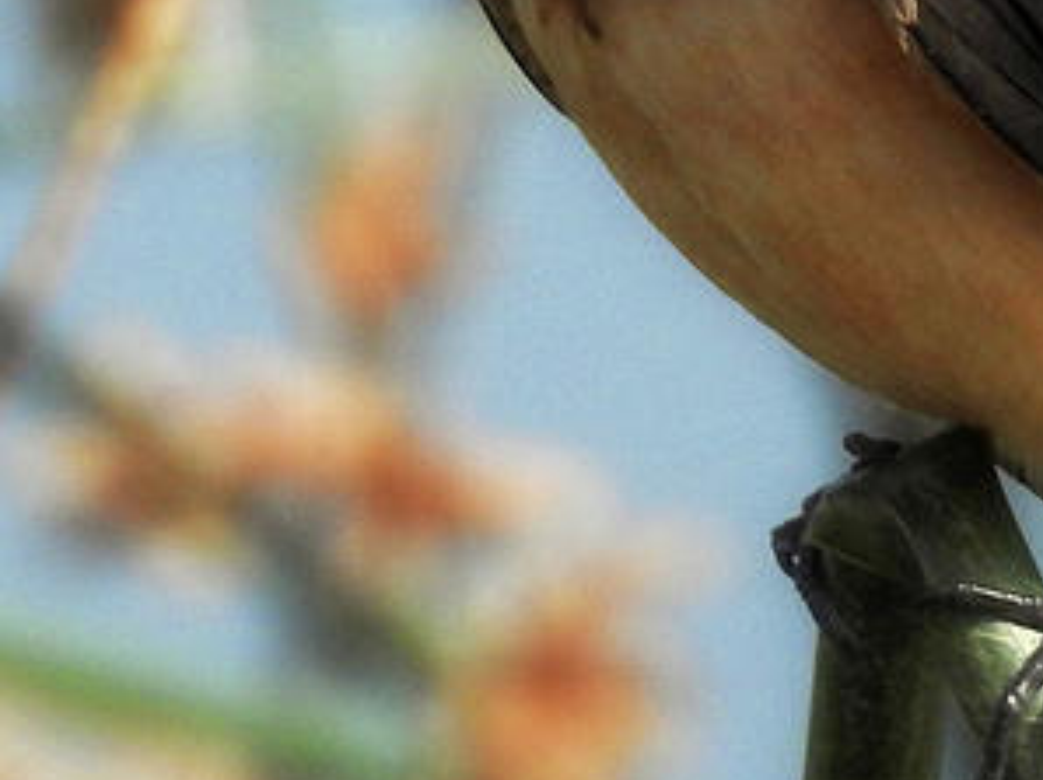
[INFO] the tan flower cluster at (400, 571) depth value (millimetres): 597
